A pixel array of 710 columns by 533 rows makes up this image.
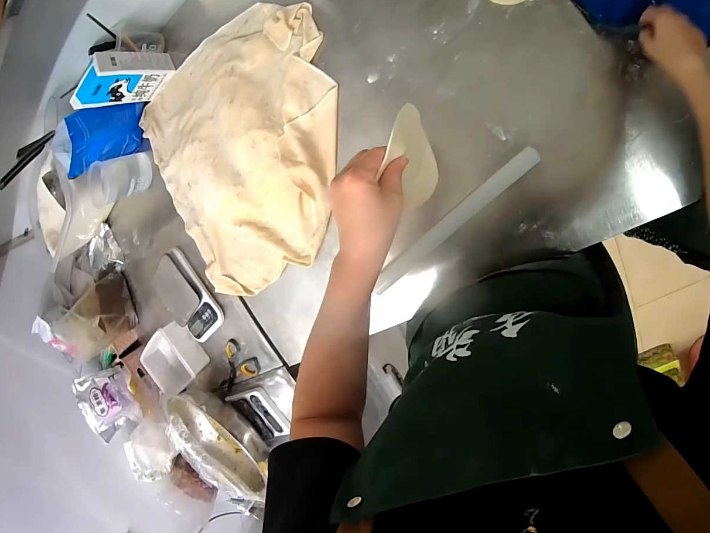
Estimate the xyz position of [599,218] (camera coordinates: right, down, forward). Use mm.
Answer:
(350, -79, 435)

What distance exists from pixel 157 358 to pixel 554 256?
101.5cm

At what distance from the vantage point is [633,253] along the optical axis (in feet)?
3.424

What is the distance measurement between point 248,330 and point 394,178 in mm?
520

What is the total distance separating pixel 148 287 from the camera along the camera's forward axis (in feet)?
2.796

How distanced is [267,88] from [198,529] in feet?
3.991

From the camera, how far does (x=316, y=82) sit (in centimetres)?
51.0

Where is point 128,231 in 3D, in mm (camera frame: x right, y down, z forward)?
(-614, -104, 824)

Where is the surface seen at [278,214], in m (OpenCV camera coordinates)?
(-0.132, -0.089, 0.604)

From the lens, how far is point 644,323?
1119 millimetres

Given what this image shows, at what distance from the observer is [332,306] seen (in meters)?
0.358

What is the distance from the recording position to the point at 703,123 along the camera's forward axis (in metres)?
0.209

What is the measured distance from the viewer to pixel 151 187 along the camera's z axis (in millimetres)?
724

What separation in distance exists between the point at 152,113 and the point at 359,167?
1.985 feet

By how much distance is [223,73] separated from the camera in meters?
0.529

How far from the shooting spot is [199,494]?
2.975ft
